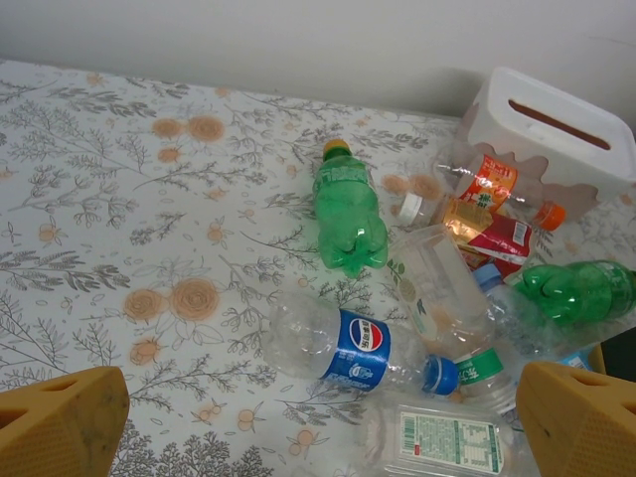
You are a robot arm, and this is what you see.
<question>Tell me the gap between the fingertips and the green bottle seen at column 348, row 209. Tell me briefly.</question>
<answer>26.3cm in a straight line.</answer>
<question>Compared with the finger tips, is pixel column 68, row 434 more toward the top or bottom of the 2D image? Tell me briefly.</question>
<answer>Pixel column 68, row 434 is nearer the bottom of the 2D image than the finger tips.</answer>
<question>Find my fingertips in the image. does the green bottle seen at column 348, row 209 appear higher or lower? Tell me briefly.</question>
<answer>In the image, the green bottle seen at column 348, row 209 appears higher than the fingertips.</answer>
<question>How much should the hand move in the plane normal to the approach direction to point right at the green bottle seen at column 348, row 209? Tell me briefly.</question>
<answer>Go 2.6cm to the right and 5.3cm down.</answer>
